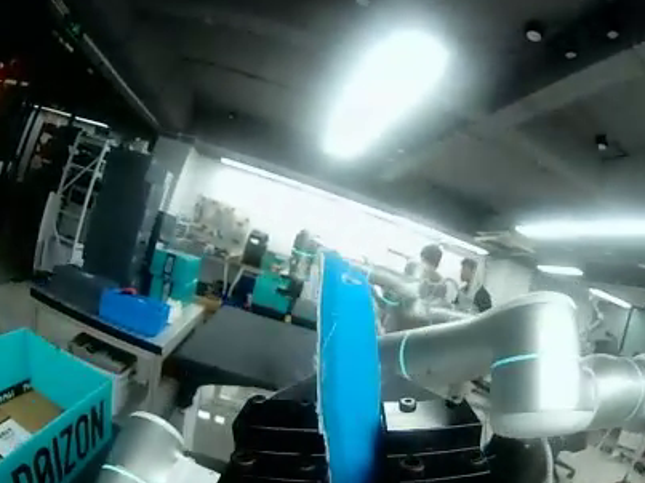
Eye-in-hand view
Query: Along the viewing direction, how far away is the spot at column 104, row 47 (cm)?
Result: 262.0 cm
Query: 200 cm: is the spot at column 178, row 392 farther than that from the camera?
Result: no
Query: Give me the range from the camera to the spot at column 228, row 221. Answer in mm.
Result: 5498 mm
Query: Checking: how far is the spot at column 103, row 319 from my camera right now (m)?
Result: 1.176 m
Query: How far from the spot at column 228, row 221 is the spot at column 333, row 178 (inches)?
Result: 74.3 in
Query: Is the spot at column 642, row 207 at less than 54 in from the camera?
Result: no
